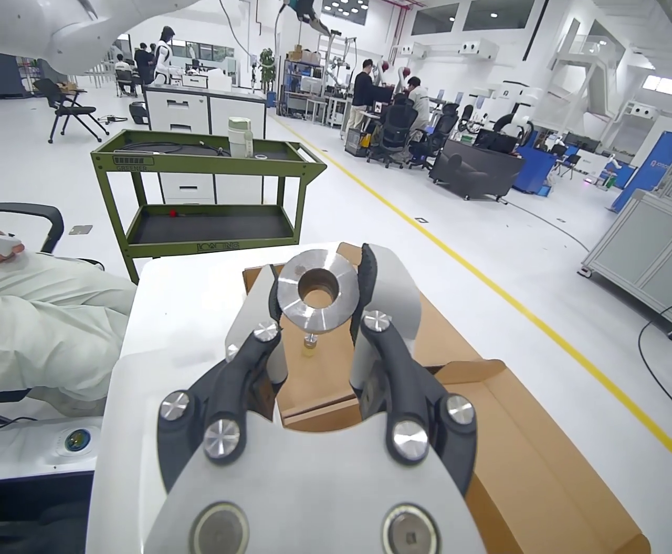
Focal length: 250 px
Prompt: in the picture how much farther away point (130,268) is than point (482,493)
Use cm. Spell it out.
Response: sixty centimetres

Prompt: Measure how much further back point (491,240) is relative to the open cardboard box near (504,472). Use cm. Spell it out.
Response: two hundred twenty-three centimetres

Prompt: Depth check: is point (90,396) in front of point (353,34) from the camera's point of view? Yes or no?
Response: yes

